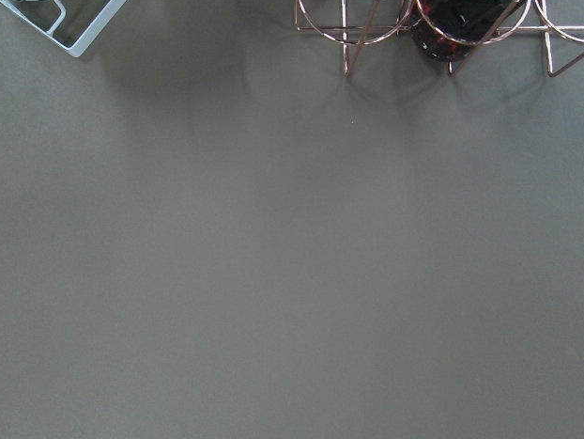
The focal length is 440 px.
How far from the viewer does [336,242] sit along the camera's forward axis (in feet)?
1.180

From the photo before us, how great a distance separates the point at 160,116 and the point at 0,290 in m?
0.192

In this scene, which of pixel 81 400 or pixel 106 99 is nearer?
pixel 81 400

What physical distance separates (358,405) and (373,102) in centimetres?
24.9

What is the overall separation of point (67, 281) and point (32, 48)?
0.202m

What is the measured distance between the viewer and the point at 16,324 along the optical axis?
34.9 cm

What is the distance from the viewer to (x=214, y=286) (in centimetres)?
35.4

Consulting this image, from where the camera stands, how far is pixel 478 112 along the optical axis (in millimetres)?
373

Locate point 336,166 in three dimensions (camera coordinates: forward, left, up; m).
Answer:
(0.366, -0.037, 0.044)

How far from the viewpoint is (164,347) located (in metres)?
0.349

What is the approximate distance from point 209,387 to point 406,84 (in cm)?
29.9

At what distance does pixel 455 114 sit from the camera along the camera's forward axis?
0.373 metres

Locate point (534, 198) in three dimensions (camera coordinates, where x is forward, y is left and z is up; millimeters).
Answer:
(366, -203, 17)

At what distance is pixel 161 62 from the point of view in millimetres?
374

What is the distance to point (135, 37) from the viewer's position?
37.6 cm

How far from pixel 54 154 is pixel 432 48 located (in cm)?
32.0

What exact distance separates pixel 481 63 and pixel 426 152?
0.093 m

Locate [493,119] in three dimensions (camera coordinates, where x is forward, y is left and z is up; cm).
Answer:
(37.3, -17.1, 8.5)

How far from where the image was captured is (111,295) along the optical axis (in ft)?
1.157
